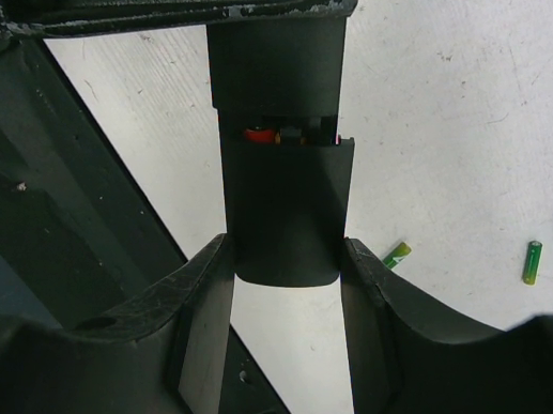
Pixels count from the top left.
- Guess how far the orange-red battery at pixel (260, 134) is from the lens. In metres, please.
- About 0.125 metres.
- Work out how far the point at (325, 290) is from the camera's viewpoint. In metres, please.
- About 0.399 metres.
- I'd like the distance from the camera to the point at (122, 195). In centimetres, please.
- About 35.4 centimetres.
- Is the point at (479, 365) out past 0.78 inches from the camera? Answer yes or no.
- Yes.
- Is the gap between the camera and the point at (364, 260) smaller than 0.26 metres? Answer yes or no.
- Yes.
